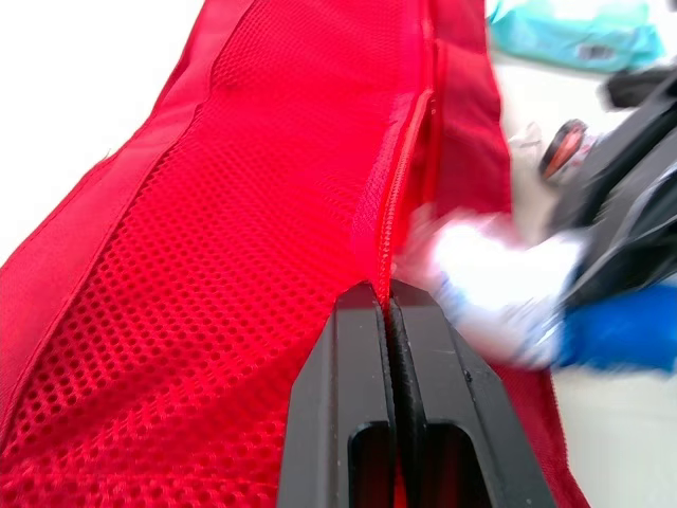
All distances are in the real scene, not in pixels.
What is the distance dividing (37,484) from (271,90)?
0.501 feet

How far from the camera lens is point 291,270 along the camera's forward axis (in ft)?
0.400

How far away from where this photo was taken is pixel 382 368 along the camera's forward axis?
0.064 m

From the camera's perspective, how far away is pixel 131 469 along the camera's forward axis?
0.093 metres

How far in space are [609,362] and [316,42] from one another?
172 millimetres

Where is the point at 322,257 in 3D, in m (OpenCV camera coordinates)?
(-0.005, 0.001, 0.122)

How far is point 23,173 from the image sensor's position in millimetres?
194

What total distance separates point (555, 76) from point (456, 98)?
111 mm

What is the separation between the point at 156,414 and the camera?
98 mm

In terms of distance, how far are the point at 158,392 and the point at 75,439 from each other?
21mm

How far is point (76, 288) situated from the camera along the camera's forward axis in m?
0.121

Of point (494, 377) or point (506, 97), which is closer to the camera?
point (494, 377)

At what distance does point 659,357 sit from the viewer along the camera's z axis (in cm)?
9.2

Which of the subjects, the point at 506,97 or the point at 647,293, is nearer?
the point at 647,293

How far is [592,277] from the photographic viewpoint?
0.314ft

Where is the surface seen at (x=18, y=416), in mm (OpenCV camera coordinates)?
(-78, 40, 100)

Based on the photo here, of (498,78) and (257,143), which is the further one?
(498,78)
